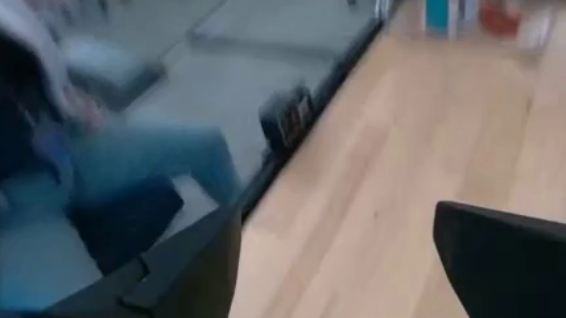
Q: What is the range offset of the spot at pixel <227, 96> behind the spot at pixel <463, 227>?
A: It's 1898 mm deeper.
Q: The spot at pixel <246, 87>: how much farther than the spot at pixel <442, 197>?
A: Close to 1585 mm.
Q: What's the camera depth reading for the spot at pixel <271, 50>?
A: About 2209 mm.
Q: Can you tell me whether the spot at pixel <354, 165> or the spot at pixel <392, 38> is closer to the camera?
A: Should be the spot at pixel <354, 165>.
Q: How far do you reckon the spot at pixel <271, 50> is from the spot at pixel <227, 96>?
A: About 401 mm apart.
Q: Any idea how far the spot at pixel <354, 165> is from the spot at pixel <463, 227>?
A: Close to 392 mm.
